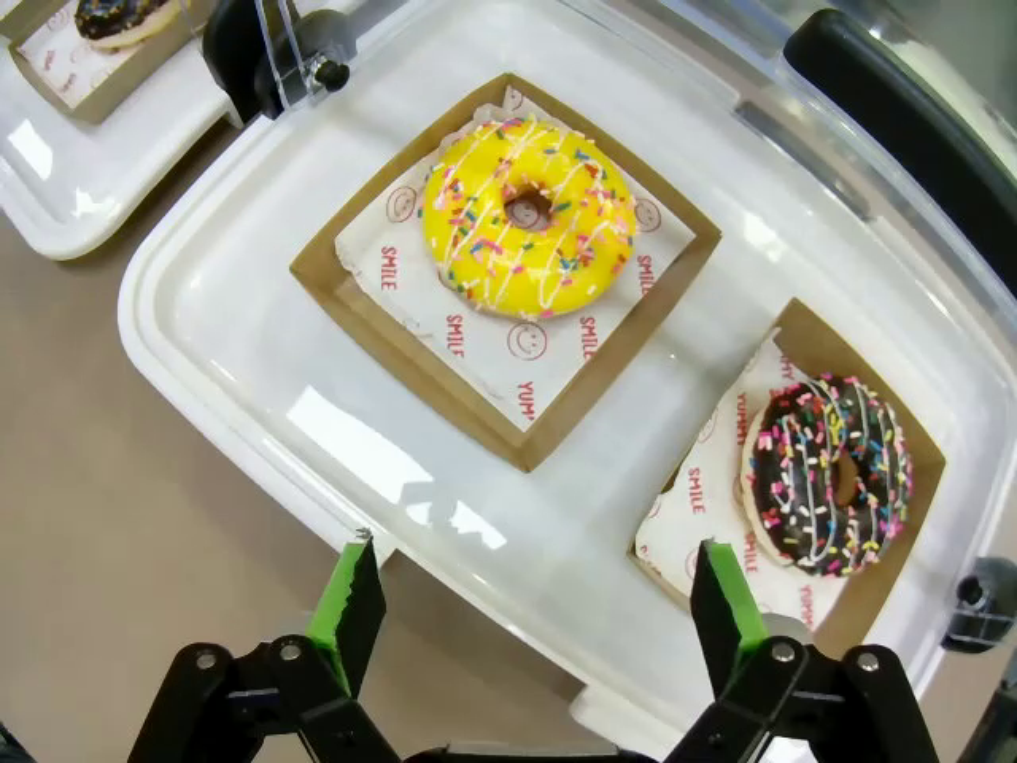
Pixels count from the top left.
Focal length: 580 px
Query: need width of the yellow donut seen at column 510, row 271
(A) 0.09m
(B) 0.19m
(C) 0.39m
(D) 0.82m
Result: (A)
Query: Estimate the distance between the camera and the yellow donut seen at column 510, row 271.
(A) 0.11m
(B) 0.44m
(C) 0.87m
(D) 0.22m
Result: (D)
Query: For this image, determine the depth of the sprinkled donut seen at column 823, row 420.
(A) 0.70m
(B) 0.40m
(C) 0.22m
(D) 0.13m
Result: (C)
